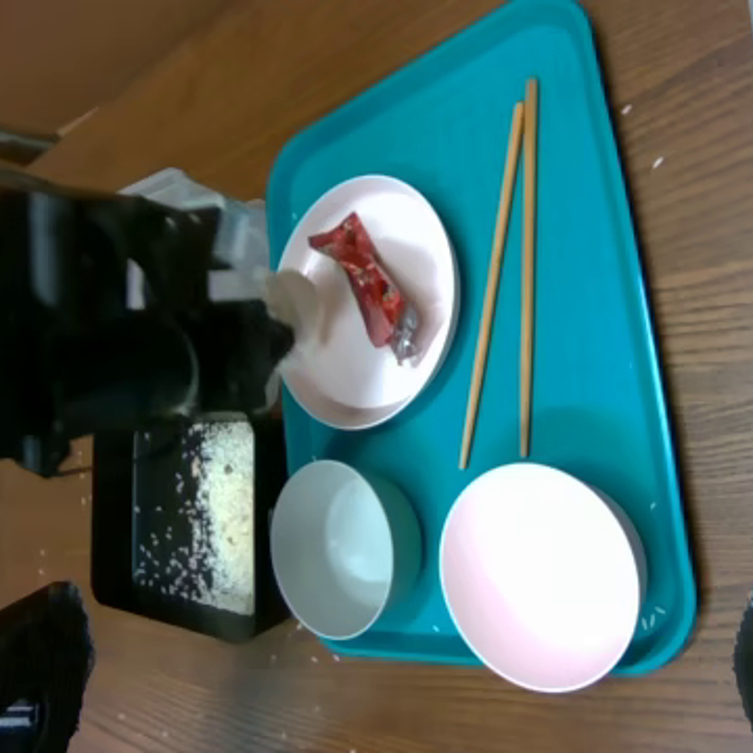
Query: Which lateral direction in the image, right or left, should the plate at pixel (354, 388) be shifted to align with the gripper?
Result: Right
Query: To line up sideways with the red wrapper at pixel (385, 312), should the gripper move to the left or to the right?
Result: Left
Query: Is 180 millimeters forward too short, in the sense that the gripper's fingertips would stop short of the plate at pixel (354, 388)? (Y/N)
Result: Y
